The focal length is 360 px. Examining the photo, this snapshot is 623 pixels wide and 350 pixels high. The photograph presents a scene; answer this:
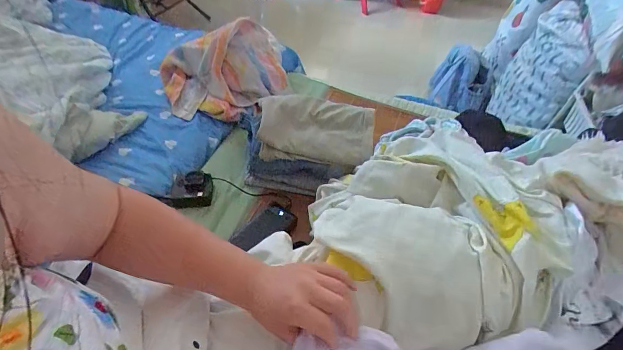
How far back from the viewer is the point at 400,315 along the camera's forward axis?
41.0 cm

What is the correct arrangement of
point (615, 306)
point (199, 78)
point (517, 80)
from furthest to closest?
point (517, 80) > point (199, 78) > point (615, 306)

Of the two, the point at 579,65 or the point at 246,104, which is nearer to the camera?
the point at 246,104

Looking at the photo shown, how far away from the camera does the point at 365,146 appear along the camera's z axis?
77.7 cm

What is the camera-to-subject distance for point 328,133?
792 millimetres

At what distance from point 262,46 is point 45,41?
25.62 inches

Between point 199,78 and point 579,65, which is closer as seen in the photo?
point 199,78

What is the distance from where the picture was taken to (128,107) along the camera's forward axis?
3.211 feet

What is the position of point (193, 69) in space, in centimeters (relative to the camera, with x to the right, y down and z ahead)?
(-33.0, -29.6, 99.7)

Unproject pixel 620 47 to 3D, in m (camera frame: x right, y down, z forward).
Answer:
(0.968, -0.399, 1.120)

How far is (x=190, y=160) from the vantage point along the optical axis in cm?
89.2

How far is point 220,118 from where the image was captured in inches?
37.15

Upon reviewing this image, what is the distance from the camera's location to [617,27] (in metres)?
1.138

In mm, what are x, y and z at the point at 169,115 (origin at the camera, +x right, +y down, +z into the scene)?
(-376, -156, 945)

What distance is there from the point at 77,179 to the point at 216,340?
0.740ft

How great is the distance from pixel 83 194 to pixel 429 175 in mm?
473

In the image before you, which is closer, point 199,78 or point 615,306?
point 615,306

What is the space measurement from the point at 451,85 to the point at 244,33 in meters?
1.334

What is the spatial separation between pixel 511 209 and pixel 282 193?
0.484m

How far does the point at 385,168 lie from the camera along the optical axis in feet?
2.025

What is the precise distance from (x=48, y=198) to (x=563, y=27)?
71.40 inches

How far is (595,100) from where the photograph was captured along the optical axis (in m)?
1.214

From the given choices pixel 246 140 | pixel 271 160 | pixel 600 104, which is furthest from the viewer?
pixel 600 104
